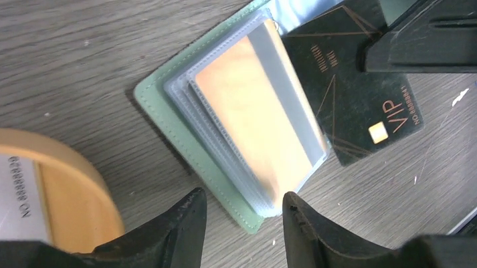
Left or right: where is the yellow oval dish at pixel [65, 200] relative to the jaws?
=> left
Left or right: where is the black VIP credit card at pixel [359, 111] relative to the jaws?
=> right
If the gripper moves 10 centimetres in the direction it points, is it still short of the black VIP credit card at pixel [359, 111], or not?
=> No.
